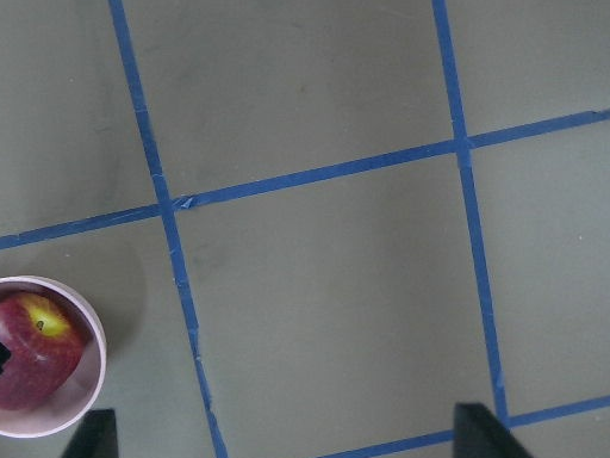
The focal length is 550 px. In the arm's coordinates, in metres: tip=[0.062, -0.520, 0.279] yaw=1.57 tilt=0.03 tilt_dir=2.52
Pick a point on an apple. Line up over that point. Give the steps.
Apple: at (43, 342)
Going straight down, the gripper lands at: (252, 266)
Error right in the picture ≈ -0.148 m
Error up in the picture ≈ -0.042 m
Picture right, in the arm's axes = (cos(yaw), sin(yaw)) = (cos(1.57), sin(1.57)) = (0.001, 1.000)
Picture up, in the arm's axes = (-sin(yaw), cos(yaw)) = (-1.000, 0.001)
Move = error right · picture right + error up · picture up = -0.148 · (0.001, 1.000) + (-0.042) · (-1.000, 0.001) = (0.042, -0.148) m
Target = tip + move = (0.062, -0.520) + (0.042, -0.148) = (0.104, -0.668) m
Distance to move = √(0.042² + (-0.148)²) = 0.154 m
Lined up already (within 0.02 m)? 0.154 ≥ 0.02, so no
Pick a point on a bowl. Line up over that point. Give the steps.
Bowl: at (64, 408)
Going straight down, the gripper lands at: (252, 266)
Error right in the picture ≈ -0.142 m
Error up in the picture ≈ -0.098 m
Picture right, in the arm's axes = (cos(yaw), sin(yaw)) = (cos(1.57), sin(1.57)) = (0.001, 1.000)
Picture up, in the arm's axes = (-sin(yaw), cos(yaw)) = (-1.000, 0.001)
Move = error right · picture right + error up · picture up = -0.142 · (0.001, 1.000) + (-0.098) · (-1.000, 0.001) = (0.098, -0.142) m
Target = tip + move = (0.062, -0.520) + (0.098, -0.142) = (0.160, -0.662) m
Distance to move = √(0.098² + (-0.142)²) = 0.173 m
Lined up already (within 0.02 m)? 0.173 ≥ 0.02, so no
